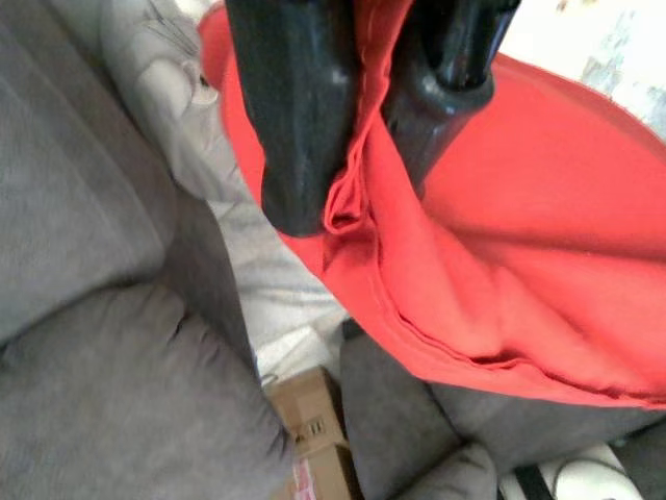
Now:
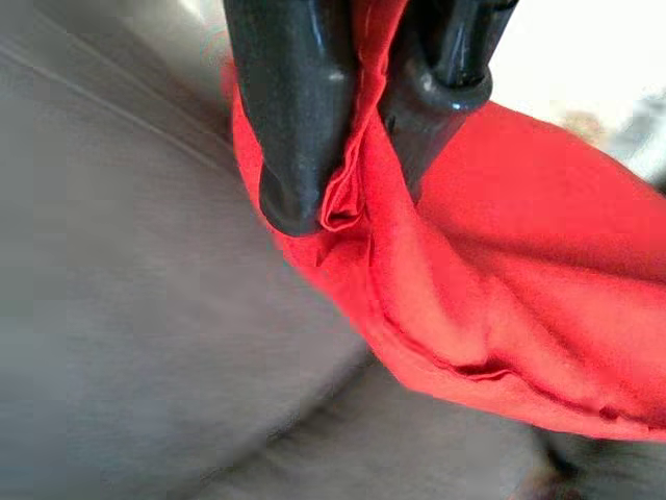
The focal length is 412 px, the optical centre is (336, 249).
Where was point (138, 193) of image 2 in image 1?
out of view
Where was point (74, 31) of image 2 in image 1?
out of view
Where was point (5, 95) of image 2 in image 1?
out of view
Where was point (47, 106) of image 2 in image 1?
out of view
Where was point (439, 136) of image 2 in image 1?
on the gripper
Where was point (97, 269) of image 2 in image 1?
out of view
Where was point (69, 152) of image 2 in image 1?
out of view
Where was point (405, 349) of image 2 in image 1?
moved
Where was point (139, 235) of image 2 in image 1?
out of view
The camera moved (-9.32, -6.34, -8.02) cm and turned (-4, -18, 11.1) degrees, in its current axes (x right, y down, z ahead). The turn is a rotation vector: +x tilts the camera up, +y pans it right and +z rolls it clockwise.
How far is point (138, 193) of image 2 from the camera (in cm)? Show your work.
Match in image 1: out of view, so can't triangulate
Depth by eye ≈ 33.3 cm
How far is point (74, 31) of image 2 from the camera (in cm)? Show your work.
Match in image 1: out of view, so can't triangulate
Depth by eye ≈ 32.2 cm
